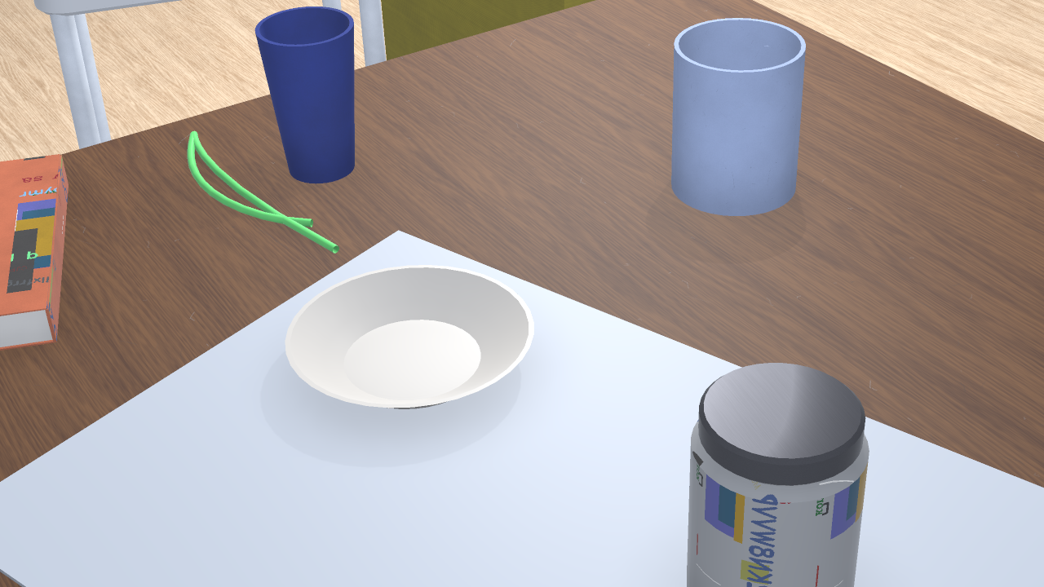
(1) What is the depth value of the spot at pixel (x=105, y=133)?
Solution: 2.359 meters
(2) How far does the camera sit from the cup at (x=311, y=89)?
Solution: 1.041 meters
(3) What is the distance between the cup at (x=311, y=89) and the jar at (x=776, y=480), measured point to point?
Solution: 0.517 meters
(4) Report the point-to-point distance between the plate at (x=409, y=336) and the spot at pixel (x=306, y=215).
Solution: 0.178 meters
